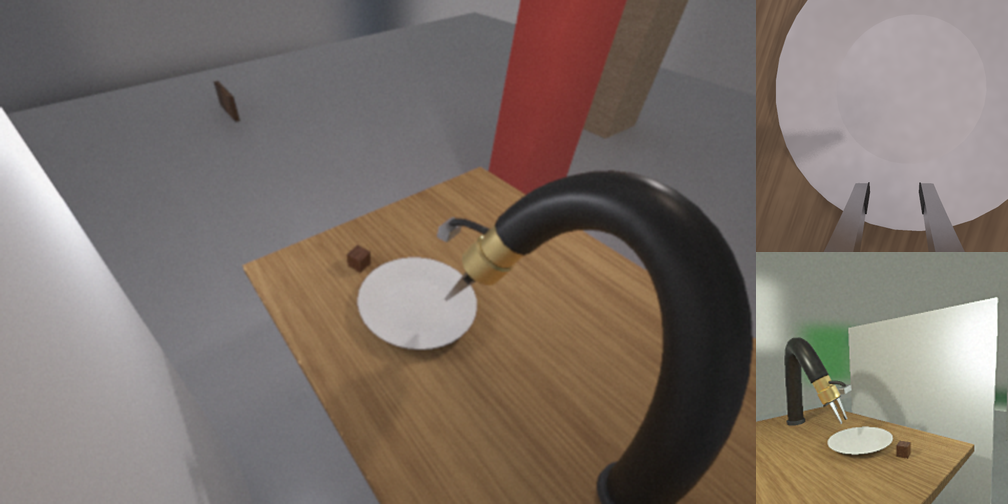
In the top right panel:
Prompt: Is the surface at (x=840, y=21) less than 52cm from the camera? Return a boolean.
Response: True

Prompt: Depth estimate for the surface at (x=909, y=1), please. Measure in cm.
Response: 20.0cm.

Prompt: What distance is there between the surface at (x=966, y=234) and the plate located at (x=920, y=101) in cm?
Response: 12.7cm.

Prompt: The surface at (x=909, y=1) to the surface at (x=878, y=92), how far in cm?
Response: 8.9cm.

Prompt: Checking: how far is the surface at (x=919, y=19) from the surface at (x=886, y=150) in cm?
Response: 12.8cm.

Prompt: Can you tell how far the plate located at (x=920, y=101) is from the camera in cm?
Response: 19.7cm.

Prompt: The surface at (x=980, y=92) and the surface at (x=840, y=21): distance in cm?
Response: 14.9cm.

